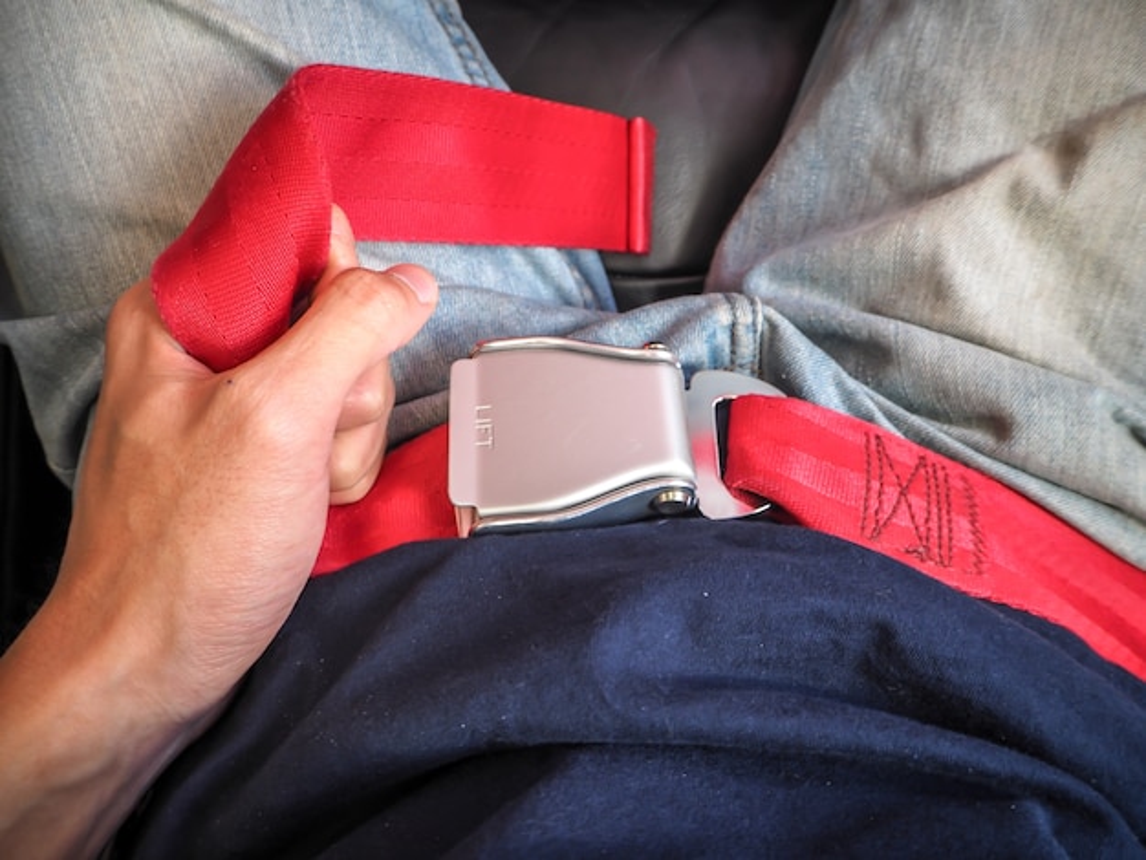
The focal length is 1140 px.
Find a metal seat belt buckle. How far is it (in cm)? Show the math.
Position in the image: (584, 436)
Edges: (453, 436), (778, 392)
Span in the image = √((778 − 453)² + (436 − 392)²) = 328 px
Actual span ≈ 10.0 cm
Distance = focal length × actual span ÷ span in the image = 1140 × 10.0 ÷ 328 = 34.8 cm
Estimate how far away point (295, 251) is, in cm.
33.8
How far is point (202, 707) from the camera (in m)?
0.34
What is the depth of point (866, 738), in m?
0.29
